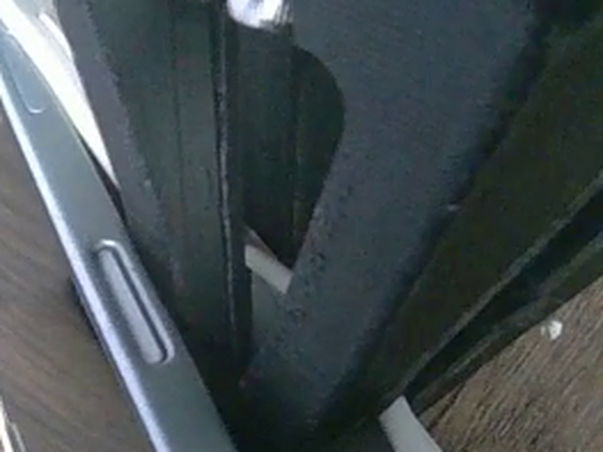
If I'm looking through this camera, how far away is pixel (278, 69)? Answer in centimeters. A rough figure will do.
Approximately 10 cm.

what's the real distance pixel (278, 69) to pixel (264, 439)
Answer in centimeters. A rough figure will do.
Approximately 4 cm.

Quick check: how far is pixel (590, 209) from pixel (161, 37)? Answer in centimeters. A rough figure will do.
Approximately 4 cm.

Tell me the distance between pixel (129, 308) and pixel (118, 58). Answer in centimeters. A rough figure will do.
Approximately 3 cm.

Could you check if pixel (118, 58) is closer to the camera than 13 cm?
Yep.

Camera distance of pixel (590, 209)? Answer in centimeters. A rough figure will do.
Approximately 8 cm.

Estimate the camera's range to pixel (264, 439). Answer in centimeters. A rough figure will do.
Approximately 9 cm.

